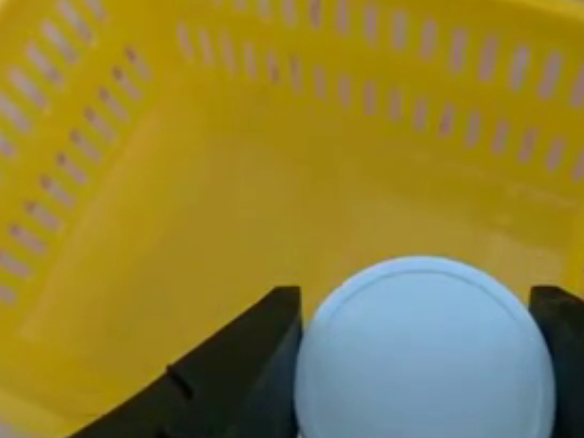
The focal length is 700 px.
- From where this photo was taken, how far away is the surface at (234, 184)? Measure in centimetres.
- roughly 19.3 centimetres
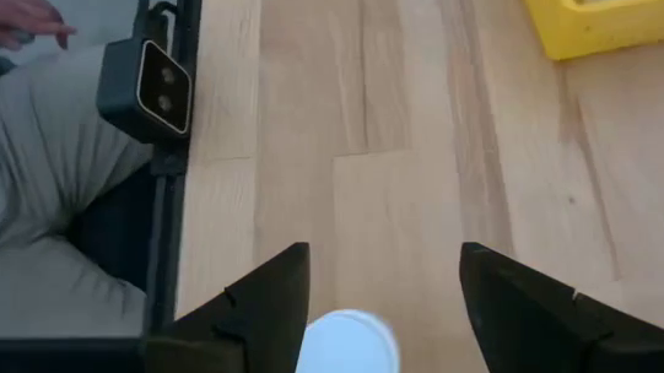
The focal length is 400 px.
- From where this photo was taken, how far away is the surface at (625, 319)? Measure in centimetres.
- roughly 6.2 centimetres
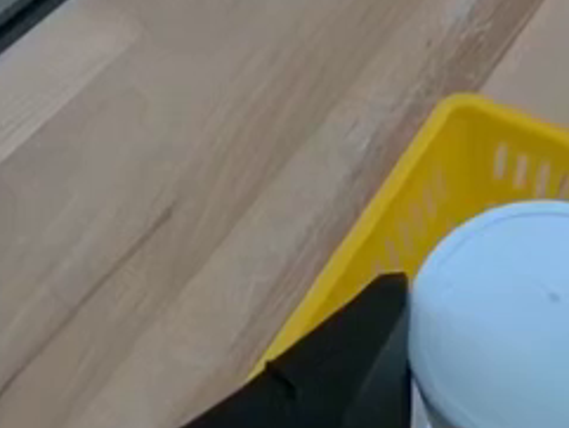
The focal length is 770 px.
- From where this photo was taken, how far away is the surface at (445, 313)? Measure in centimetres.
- roughly 10.2 centimetres
